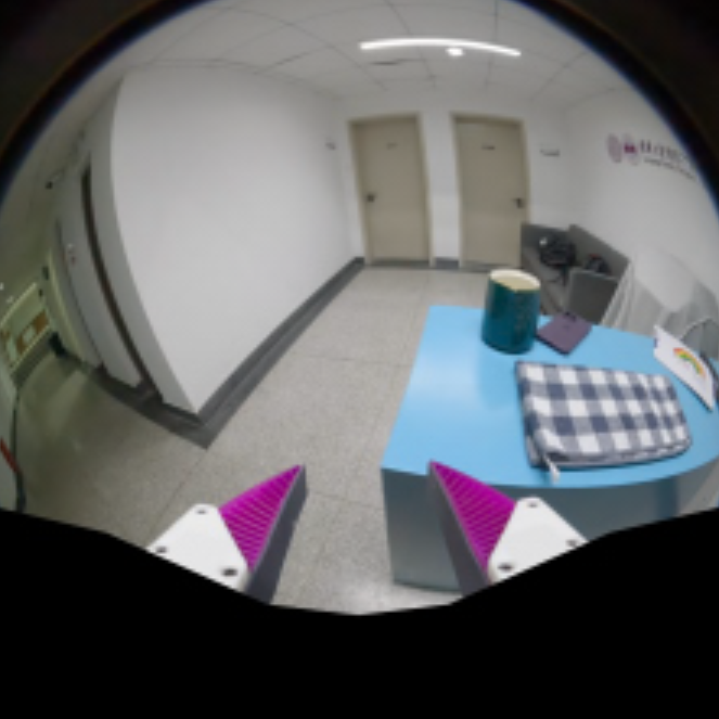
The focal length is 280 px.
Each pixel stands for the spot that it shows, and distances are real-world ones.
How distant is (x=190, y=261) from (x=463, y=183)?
3372 millimetres

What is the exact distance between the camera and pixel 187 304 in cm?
142.6

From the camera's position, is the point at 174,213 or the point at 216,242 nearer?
the point at 174,213

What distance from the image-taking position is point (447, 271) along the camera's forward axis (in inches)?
131.72

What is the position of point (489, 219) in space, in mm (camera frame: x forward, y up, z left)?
(3184, 1865, -1742)

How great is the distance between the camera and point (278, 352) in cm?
213.5

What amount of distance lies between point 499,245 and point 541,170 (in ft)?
4.377

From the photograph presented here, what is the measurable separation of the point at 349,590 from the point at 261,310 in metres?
1.974

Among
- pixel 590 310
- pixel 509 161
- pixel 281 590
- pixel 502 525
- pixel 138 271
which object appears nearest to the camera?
pixel 502 525

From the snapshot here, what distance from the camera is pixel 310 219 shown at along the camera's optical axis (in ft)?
8.939

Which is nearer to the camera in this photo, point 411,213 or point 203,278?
point 203,278

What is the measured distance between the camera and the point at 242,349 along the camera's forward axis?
1.936 m

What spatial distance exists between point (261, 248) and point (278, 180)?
2.393 ft

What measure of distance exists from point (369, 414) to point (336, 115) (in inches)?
159.27

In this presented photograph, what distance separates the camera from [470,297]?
8.642ft

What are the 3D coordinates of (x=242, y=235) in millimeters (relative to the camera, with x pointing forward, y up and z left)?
(1813, 900, 854)

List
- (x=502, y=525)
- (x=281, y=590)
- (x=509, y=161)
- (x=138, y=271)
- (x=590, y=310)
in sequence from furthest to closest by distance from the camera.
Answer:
(x=509, y=161)
(x=590, y=310)
(x=138, y=271)
(x=281, y=590)
(x=502, y=525)

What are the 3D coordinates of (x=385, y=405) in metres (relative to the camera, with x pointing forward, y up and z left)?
(1.536, -0.248, -0.142)

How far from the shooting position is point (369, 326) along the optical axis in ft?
7.503

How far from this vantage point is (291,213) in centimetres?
237.6

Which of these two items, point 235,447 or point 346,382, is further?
point 346,382

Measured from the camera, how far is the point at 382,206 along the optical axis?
3.638 meters

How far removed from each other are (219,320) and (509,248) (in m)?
3.590
